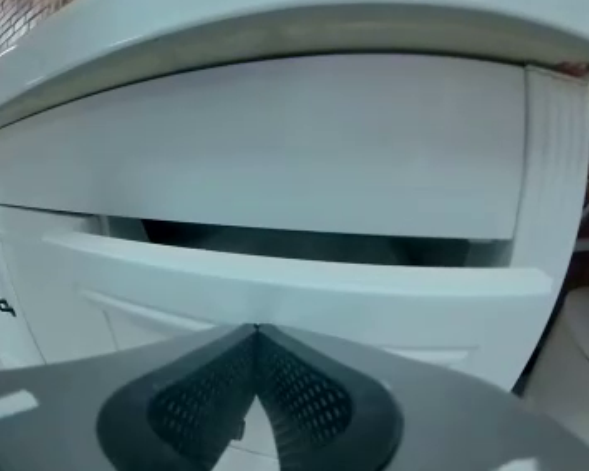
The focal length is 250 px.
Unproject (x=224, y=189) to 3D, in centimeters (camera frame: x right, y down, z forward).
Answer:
(-3.6, -2.3, 12.4)

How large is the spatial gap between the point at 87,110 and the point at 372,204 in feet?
0.603

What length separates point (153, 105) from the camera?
0.111m

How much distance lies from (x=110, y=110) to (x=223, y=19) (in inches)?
3.89

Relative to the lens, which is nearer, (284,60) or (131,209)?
(284,60)

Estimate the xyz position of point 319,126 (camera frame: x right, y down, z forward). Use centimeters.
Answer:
(1.2, -4.8, 10.5)

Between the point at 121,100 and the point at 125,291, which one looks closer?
the point at 121,100

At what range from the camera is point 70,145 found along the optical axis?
5.10 inches

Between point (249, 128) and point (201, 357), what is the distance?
9.9 cm

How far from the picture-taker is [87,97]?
0.374ft

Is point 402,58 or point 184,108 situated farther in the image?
point 184,108

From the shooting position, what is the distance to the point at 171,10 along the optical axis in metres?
0.069

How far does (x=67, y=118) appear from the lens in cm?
12.1

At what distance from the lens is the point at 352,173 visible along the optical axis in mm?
111

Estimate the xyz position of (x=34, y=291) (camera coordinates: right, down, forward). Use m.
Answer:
(-0.287, 0.075, 0.194)

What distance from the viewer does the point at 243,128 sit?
110 millimetres

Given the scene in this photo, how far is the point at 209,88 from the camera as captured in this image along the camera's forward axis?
10.4 centimetres

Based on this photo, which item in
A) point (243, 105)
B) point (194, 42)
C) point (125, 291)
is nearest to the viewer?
point (194, 42)

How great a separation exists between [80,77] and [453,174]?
7.93 inches

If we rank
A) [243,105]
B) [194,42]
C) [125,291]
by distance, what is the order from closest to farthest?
[194,42]
[243,105]
[125,291]

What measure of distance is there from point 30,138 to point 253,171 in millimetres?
210

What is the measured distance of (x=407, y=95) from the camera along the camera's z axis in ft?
0.312

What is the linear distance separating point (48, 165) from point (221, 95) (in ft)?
0.549
